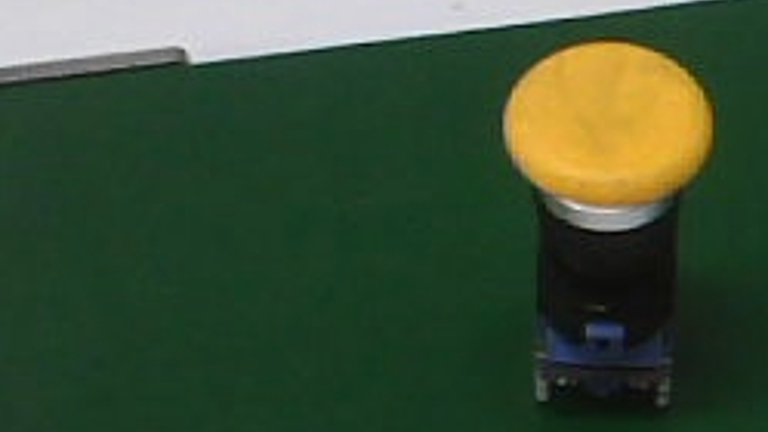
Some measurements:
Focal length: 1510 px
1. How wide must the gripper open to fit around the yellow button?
3.7 centimetres.
